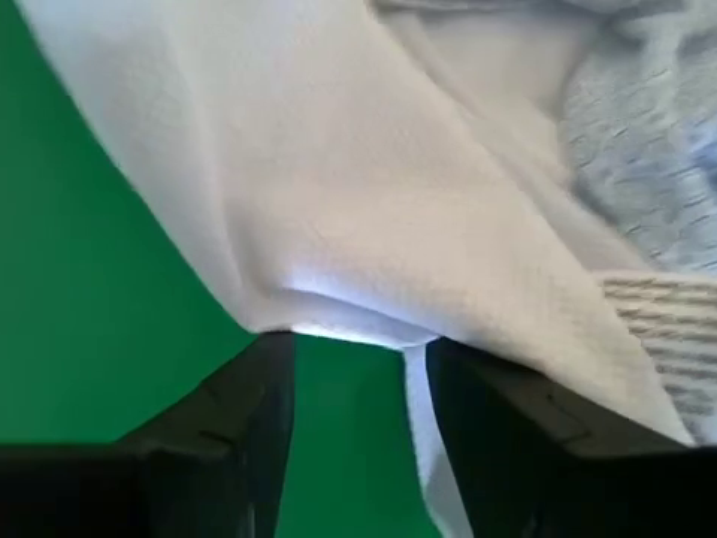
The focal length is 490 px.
Which of the surface at (309,220) and the surface at (396,464) is at the front, depth-wise? The surface at (309,220)
Distance of the surface at (323,54) from the lens? 4.6 inches
What's the distance to the surface at (329,72) from the camera position? 4.5 inches
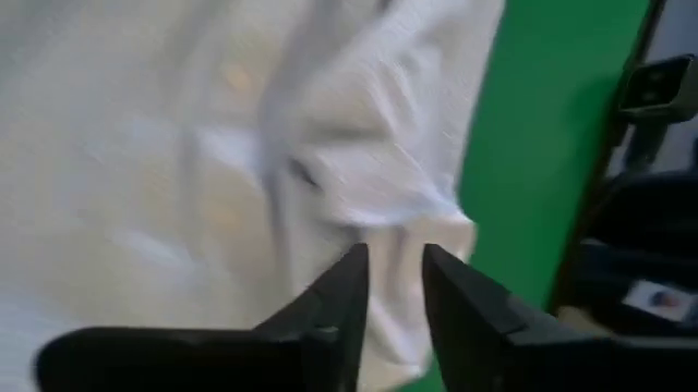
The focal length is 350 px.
Which of the surface at (529,124) and the surface at (193,209) is at the front, depth-wise? The surface at (193,209)
Distance of the surface at (493,260) from the lens? 11.3 inches
What's the distance to the surface at (492,309) from the camera position? 2.6 inches
